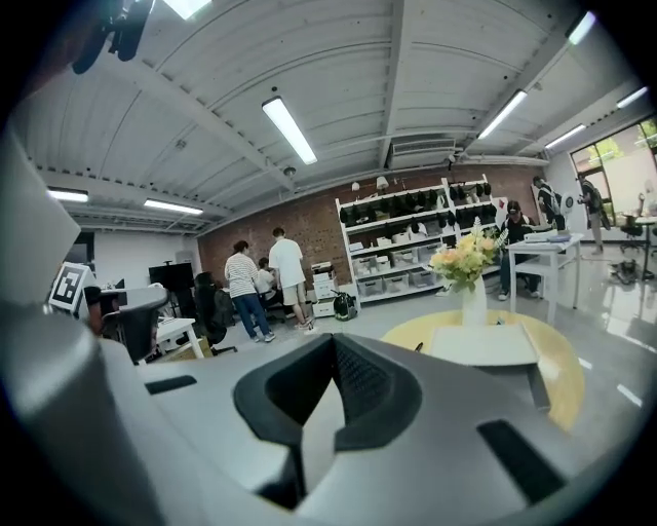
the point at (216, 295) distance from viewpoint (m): 1.44
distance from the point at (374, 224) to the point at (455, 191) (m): 1.60
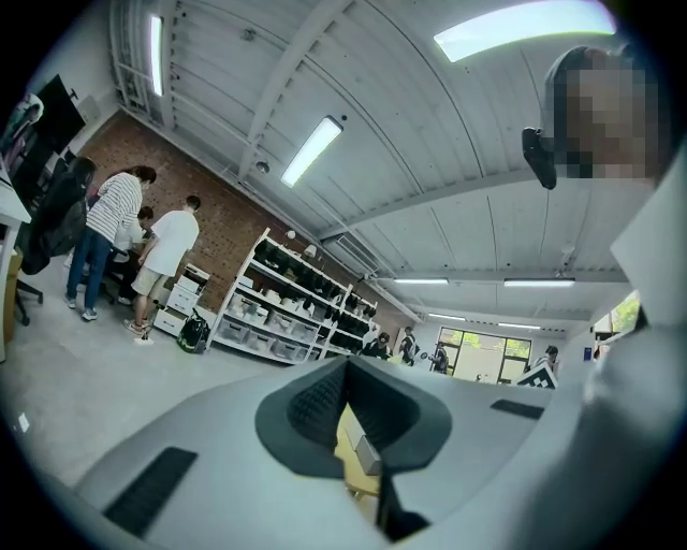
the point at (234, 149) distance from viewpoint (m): 1.99
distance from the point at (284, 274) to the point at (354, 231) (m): 1.54
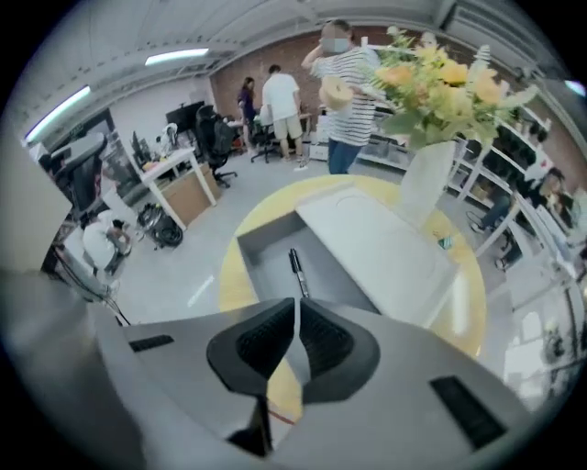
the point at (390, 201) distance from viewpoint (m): 0.33
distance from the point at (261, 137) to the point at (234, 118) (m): 2.37
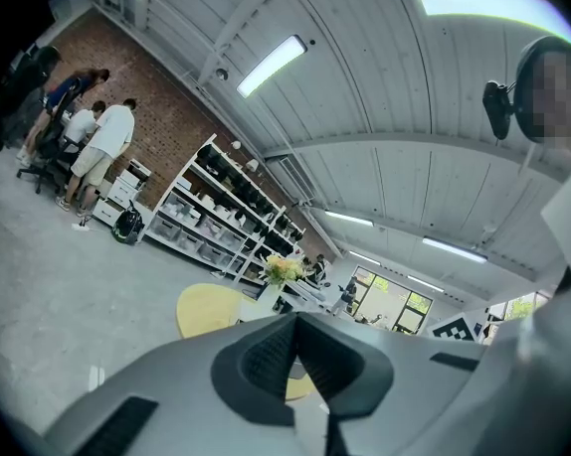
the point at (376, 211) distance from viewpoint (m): 2.85
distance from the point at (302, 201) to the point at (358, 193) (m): 1.39
